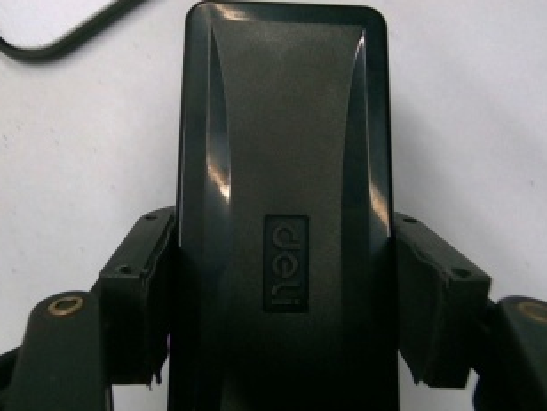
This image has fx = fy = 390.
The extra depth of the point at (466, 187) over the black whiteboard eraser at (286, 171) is 51 mm.
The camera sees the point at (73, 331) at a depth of 52 mm.
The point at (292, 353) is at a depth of 75 mm.
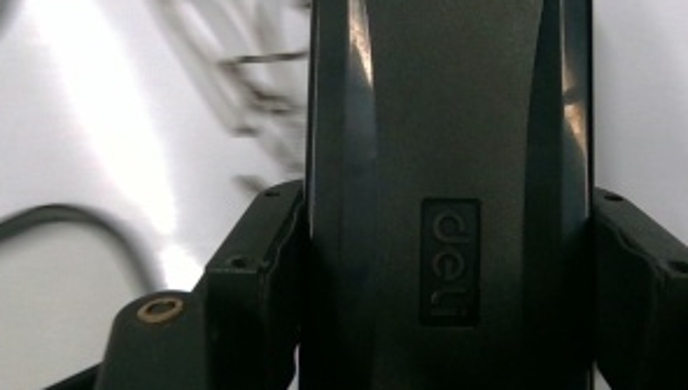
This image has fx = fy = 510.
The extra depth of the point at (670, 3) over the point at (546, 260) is 37 mm.
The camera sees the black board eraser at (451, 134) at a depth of 78 mm.
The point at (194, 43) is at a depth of 115 mm.
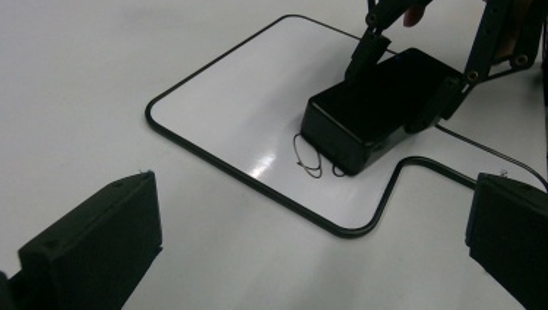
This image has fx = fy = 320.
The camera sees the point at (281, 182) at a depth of 182 mm.
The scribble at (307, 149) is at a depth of 201 mm.
